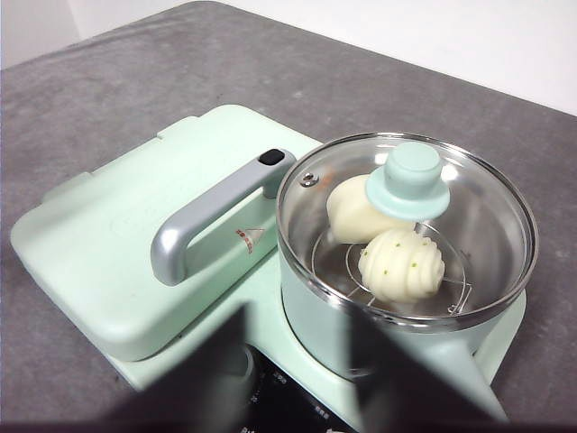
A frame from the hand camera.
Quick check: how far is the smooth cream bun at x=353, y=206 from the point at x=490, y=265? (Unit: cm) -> It comes to 9.7cm.
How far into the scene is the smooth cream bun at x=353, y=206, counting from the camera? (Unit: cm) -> Around 28.7cm.
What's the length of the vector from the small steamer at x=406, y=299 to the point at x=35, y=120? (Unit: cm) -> About 57.9cm, straight-line.
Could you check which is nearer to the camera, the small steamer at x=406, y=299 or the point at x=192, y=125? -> The small steamer at x=406, y=299 is the nearer one.
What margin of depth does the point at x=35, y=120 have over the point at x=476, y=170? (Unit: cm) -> Something like 30.2cm.
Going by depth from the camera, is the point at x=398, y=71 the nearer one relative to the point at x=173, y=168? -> no
